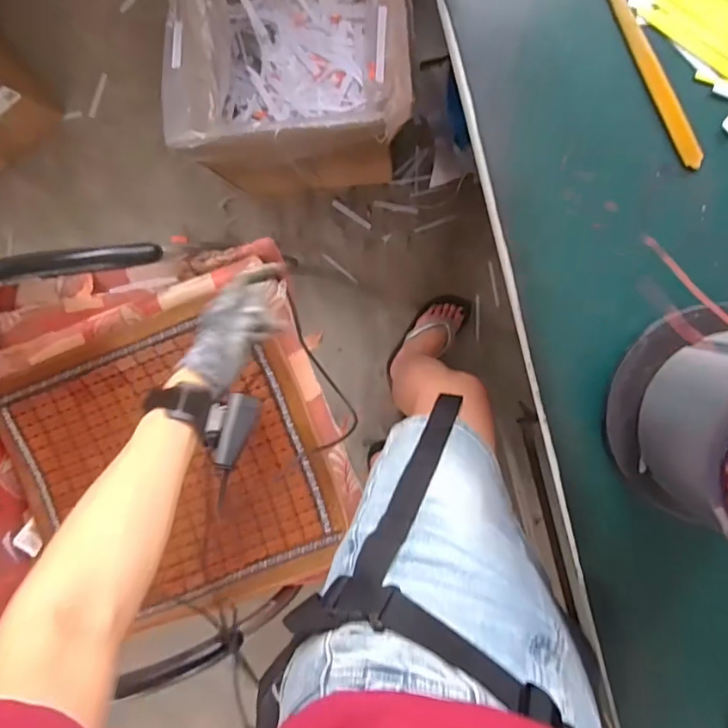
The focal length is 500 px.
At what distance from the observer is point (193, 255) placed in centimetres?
70.6

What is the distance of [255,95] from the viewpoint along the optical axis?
37.68 inches

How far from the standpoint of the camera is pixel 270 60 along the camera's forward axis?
935 millimetres

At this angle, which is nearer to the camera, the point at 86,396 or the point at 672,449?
the point at 672,449

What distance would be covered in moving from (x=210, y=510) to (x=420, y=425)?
0.336 meters

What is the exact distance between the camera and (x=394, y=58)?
757mm

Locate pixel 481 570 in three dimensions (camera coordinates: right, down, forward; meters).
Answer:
(0.105, 0.184, 0.452)

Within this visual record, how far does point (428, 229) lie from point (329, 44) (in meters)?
0.422

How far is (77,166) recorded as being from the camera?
118.6 centimetres

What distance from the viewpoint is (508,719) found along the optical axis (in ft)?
1.053

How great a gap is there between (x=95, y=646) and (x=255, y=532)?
0.423 metres

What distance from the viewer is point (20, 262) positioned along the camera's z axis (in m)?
0.599

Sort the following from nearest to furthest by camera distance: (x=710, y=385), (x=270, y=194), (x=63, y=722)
(x=63, y=722), (x=710, y=385), (x=270, y=194)

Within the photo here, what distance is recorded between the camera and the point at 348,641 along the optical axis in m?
0.378

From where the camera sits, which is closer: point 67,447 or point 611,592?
point 611,592

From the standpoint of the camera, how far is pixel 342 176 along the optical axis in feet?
3.553

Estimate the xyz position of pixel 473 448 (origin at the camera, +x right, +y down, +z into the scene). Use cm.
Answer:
(12.6, 9.6, 57.2)

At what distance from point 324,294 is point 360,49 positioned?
0.516m

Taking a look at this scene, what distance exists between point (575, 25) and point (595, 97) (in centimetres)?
6.5

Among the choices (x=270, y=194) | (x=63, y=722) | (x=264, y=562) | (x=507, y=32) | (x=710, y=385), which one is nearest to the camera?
(x=63, y=722)

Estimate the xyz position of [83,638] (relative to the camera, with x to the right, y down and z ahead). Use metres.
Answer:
(-0.160, 0.157, 0.304)

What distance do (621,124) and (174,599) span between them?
30.93 inches

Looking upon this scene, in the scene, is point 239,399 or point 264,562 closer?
point 239,399
